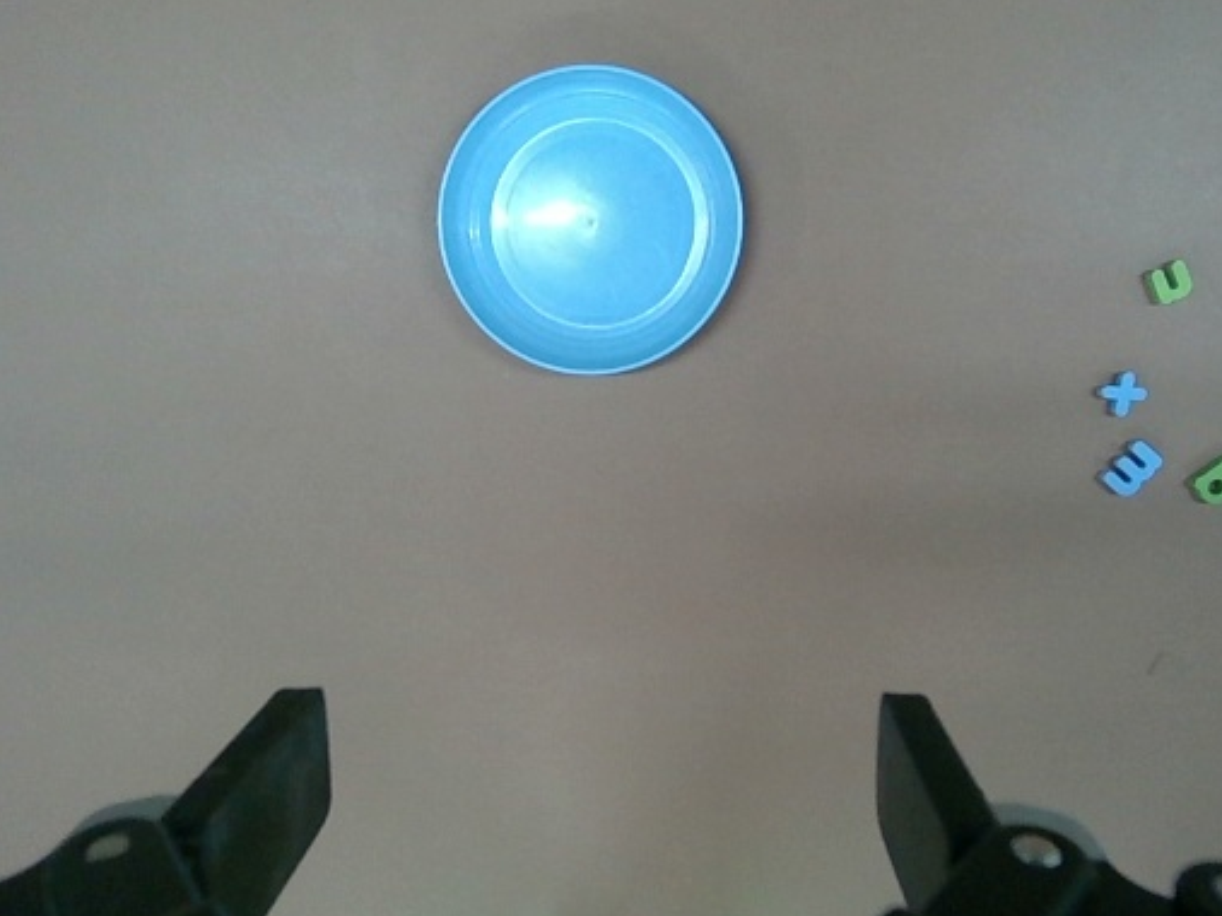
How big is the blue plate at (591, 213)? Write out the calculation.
True span ~ 19.7 cm
Edges: (590, 66), (590, 372)
Span in the image = 372 - 66 = 306 px
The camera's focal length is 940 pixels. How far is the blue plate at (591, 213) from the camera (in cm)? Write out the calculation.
Distance from the camera = focal length * true span / span in the image = 940 * 19.7 / 306 = 60.5 cm
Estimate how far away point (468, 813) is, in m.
0.688
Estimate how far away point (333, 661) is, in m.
0.677
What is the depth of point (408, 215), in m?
0.635
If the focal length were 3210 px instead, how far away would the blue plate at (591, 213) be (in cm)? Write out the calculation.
Distance from the camera = focal length * true span / span in the image = 3210 * 19.7 / 306 = 206.7 cm
